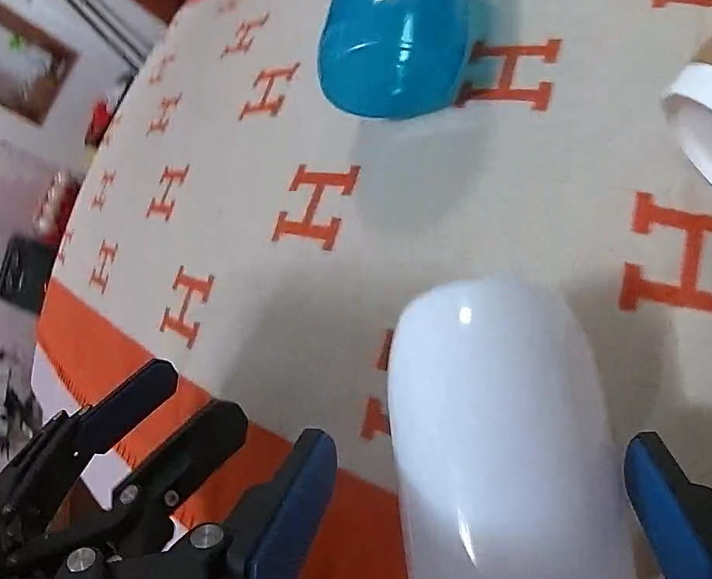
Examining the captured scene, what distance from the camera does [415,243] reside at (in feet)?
0.634

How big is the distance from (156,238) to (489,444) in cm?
30.9

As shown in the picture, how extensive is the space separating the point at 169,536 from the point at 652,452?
0.136 m

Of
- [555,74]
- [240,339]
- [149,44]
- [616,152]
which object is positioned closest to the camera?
[616,152]

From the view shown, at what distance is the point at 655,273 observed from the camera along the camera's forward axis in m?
0.133

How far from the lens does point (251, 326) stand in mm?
239

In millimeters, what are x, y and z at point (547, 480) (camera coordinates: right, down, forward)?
(39, 41, 89)

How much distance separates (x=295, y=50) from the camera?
0.306 meters

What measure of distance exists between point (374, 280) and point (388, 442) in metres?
0.067

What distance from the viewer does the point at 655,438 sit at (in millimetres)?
91

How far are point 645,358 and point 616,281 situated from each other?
2.8 cm

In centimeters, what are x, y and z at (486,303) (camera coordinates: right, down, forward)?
(3.0, 0.3, 10.7)

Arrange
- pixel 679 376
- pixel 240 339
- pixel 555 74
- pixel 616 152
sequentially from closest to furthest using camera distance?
pixel 679 376 < pixel 616 152 < pixel 555 74 < pixel 240 339

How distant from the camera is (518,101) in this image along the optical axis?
7.29 inches

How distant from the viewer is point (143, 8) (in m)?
1.095

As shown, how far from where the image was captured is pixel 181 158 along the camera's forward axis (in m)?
0.351

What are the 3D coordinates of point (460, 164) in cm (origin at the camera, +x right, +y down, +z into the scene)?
(4.2, -5.3, 19.2)

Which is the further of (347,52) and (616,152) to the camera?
(347,52)

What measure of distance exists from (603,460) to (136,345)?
0.306 m

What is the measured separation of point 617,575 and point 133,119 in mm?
565

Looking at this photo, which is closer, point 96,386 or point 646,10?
point 646,10

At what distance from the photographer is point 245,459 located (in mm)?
218

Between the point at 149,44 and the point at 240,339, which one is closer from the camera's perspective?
the point at 240,339
